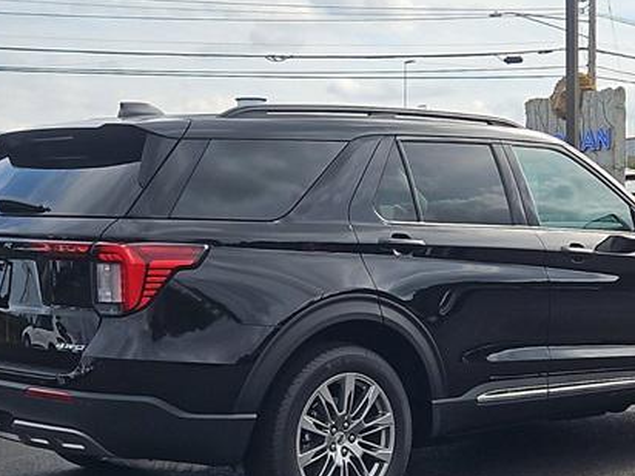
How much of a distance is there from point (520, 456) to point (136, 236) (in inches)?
112

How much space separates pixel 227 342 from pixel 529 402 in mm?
1772

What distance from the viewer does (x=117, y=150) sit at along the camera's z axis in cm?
456

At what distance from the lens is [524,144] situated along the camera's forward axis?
221 inches

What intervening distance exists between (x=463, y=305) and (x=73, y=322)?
180 centimetres

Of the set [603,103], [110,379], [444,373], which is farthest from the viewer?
[603,103]

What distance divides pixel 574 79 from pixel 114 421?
21.7m

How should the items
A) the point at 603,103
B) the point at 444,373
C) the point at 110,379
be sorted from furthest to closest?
1. the point at 603,103
2. the point at 444,373
3. the point at 110,379

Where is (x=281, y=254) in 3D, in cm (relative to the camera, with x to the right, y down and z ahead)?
(-15, 7, 447)

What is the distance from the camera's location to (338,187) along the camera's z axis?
4815mm

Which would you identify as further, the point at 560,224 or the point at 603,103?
the point at 603,103

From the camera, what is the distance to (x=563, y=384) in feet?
17.8

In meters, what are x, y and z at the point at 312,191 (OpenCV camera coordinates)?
(-0.02, -0.20, 4.74)

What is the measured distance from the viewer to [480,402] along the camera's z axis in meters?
5.07

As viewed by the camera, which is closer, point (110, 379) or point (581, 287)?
point (110, 379)

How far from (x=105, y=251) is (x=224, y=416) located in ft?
2.62

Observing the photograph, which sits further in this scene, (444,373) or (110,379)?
(444,373)

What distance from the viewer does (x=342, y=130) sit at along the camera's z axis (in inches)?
196

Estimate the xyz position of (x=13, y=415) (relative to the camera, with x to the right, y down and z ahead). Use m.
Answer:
(-1.22, 0.71, 4.33)

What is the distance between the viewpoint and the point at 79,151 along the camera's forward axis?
4673 mm

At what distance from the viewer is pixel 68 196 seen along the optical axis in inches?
179

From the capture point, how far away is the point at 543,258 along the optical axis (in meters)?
5.35

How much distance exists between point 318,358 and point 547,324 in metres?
1.42
